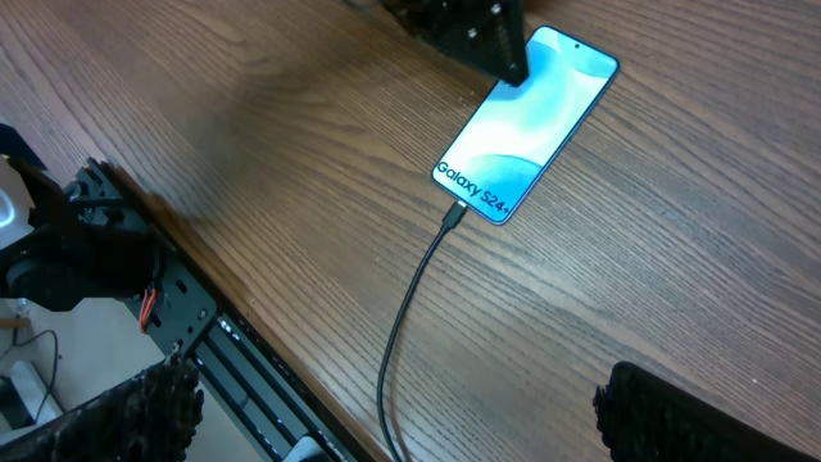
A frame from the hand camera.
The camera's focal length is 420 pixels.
I want to touch the phone. How should I move, in my own frame, in cm? Return JSON. Positive means right and up and forward.
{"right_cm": 9.1, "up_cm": 1.0, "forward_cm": 26.6}
